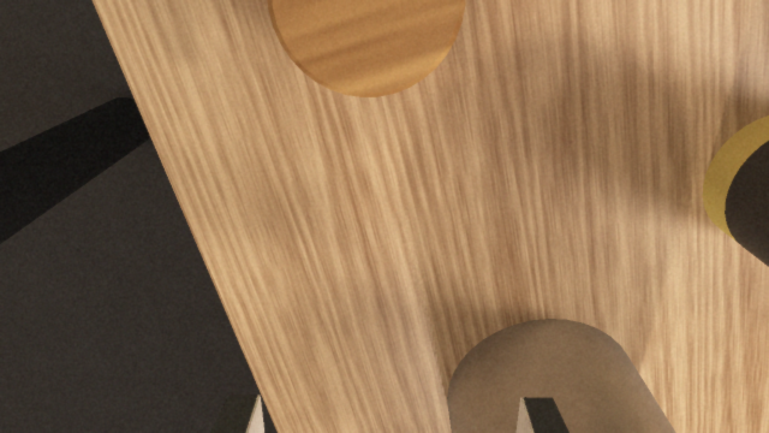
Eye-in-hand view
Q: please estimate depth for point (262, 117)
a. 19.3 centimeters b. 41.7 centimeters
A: a
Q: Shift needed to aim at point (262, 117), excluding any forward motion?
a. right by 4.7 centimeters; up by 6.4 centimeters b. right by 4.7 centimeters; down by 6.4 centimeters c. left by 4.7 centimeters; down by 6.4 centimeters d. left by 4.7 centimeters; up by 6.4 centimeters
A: d
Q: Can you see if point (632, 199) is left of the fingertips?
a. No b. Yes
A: a
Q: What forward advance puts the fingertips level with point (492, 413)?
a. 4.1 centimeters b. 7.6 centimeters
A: a
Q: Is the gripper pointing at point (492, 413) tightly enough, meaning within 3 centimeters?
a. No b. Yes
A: a
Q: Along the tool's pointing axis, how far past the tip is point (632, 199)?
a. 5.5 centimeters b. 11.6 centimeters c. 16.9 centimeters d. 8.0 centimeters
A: d
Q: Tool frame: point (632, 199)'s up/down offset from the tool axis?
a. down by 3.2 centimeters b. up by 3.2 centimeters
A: b
